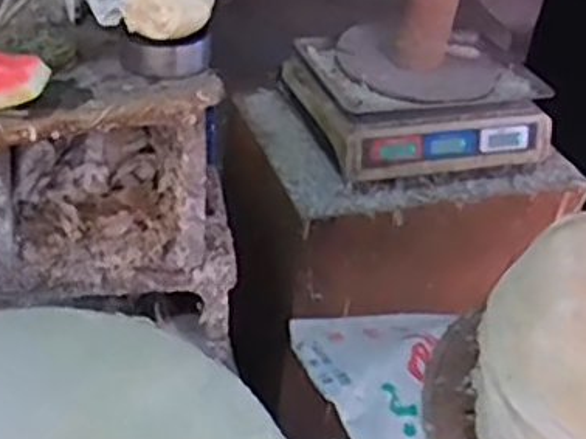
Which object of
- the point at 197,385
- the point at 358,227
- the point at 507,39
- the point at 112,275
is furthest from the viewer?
the point at 507,39

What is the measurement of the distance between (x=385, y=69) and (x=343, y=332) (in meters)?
0.493

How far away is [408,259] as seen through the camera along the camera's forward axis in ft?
4.236

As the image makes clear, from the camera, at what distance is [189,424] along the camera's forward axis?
590mm

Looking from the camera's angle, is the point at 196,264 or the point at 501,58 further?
the point at 501,58

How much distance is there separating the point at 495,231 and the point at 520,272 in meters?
0.535

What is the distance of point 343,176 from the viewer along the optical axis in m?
1.213

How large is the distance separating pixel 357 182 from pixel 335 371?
1.453ft

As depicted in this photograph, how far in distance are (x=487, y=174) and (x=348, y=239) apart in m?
0.249

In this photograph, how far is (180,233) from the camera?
0.797 m

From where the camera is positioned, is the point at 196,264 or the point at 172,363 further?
the point at 196,264

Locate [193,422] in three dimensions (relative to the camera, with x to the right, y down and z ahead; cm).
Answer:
(-6.8, 13.8, 59.2)

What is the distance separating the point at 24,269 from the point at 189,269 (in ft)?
0.498

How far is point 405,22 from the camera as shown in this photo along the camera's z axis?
4.017 ft

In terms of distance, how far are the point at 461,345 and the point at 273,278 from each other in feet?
1.403

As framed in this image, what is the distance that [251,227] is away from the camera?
128.5 centimetres

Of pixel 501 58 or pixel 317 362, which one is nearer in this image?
pixel 317 362

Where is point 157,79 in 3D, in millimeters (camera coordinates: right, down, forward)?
(-110, -113, 700)

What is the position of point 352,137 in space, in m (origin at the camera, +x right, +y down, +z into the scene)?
(0.080, -0.110, 1.172)

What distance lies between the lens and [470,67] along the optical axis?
1.280m

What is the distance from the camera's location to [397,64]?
1.269 metres

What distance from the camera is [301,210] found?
1183 millimetres

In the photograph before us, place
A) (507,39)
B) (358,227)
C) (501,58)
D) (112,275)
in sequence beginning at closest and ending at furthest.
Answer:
1. (112,275)
2. (358,227)
3. (501,58)
4. (507,39)
